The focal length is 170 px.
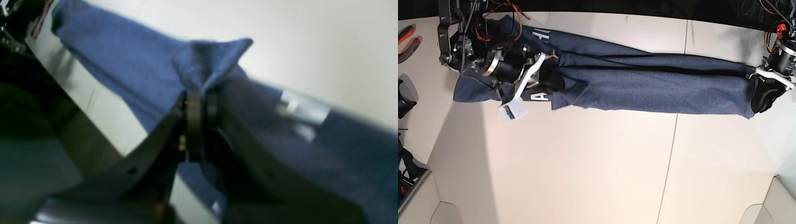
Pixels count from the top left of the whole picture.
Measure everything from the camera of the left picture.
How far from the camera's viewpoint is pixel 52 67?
1.309ft

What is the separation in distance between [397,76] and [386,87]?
0.038ft

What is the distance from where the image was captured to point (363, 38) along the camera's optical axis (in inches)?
5.69

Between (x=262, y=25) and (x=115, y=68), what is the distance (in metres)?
0.222

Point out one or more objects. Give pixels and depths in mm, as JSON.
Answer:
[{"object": "t-shirt", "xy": [124, 62], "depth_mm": 266}]

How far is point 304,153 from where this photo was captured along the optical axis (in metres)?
0.149

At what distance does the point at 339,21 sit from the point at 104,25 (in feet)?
1.124

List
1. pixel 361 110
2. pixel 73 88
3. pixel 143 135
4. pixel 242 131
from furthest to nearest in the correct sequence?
1. pixel 73 88
2. pixel 143 135
3. pixel 361 110
4. pixel 242 131

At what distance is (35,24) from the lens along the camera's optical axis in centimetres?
48.6

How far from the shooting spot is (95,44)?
0.309 m

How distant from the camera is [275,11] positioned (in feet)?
0.599

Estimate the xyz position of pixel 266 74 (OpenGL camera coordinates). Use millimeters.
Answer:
(70, 39, -176)

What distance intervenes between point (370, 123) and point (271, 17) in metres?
0.136

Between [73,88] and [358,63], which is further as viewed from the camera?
[73,88]

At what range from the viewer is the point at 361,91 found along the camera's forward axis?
0.140 m

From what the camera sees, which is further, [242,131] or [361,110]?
[361,110]

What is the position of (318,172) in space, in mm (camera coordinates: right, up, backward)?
(98, -50, -139)

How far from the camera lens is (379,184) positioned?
0.124 metres
